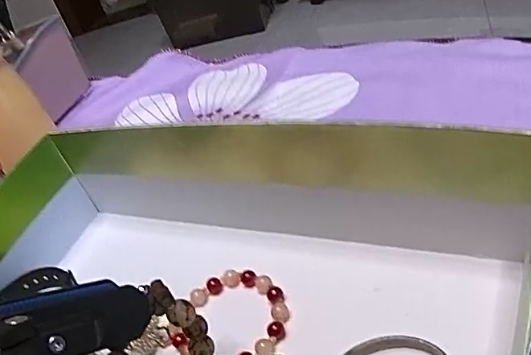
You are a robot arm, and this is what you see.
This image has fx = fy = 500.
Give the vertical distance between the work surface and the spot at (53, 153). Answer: 59 millimetres
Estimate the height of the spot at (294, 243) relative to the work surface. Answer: 0 millimetres
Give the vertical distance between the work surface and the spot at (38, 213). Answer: 37 millimetres
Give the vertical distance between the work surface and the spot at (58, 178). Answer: 43 millimetres
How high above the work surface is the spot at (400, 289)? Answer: 0 millimetres
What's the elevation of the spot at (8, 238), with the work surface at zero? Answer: 43 millimetres
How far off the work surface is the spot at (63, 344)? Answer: 87 millimetres
